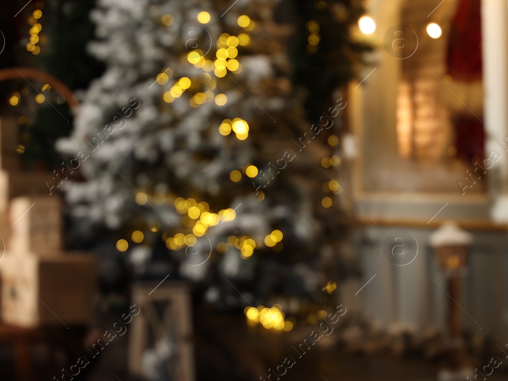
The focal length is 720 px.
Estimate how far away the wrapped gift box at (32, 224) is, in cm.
373.4
